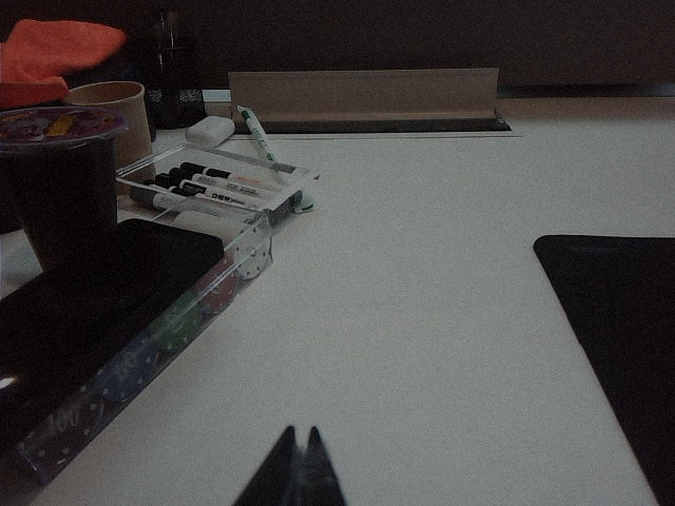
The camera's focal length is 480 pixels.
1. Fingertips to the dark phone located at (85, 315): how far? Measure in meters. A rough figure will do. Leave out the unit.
0.19
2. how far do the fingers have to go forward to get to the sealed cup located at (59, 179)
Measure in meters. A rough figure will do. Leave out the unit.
0.20
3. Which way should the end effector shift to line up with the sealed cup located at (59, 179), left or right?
left
